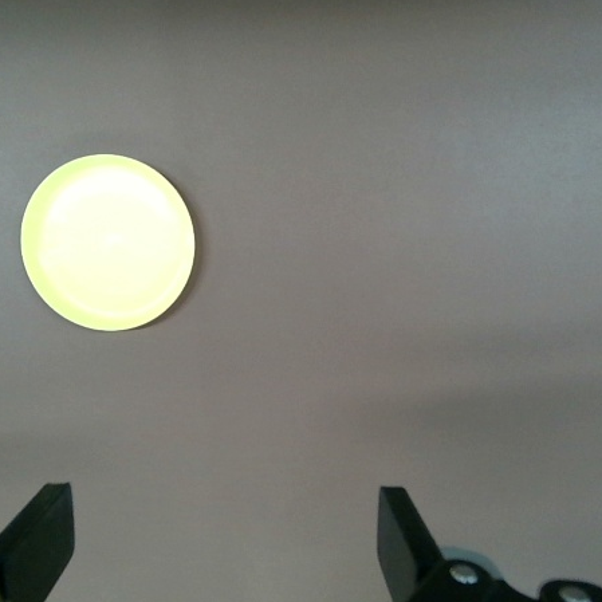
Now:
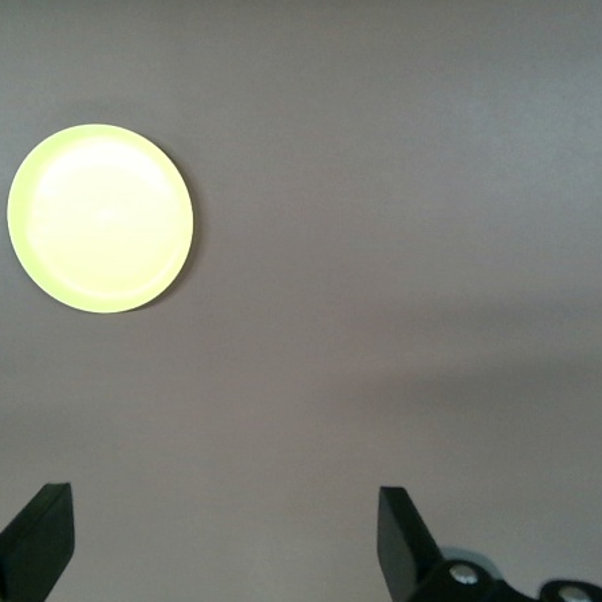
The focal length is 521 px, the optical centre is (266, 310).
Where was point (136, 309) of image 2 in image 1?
[141, 326]
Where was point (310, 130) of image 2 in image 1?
[304, 158]
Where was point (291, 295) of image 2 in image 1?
[288, 313]
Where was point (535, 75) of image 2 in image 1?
[514, 105]
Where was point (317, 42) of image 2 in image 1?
[309, 77]
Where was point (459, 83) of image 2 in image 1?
[443, 113]
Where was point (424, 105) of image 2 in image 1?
[411, 133]
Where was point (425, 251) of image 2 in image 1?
[415, 270]
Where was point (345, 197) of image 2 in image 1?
[338, 220]
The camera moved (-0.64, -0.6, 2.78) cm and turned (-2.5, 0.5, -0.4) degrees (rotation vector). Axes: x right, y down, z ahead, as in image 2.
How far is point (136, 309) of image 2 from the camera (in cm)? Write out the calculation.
Match in image 1: (141, 326)
Lens distortion: small
Without the rotation = (141, 326) rotated by (2.5, -0.5, 0.4) degrees = (136, 302)
Disparity in y = 302 - 309 = -7 px, too small to triangulate
Depth by eye ≈ 54.3 cm
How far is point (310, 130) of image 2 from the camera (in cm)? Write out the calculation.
Match in image 1: (304, 158)
Lens distortion: small
Without the rotation = (304, 158) rotated by (2.5, -0.5, 0.4) degrees = (301, 133)
Disparity in x = 301 - 310 = -9 px, too small to triangulate
Depth by eye ≈ 51.4 cm
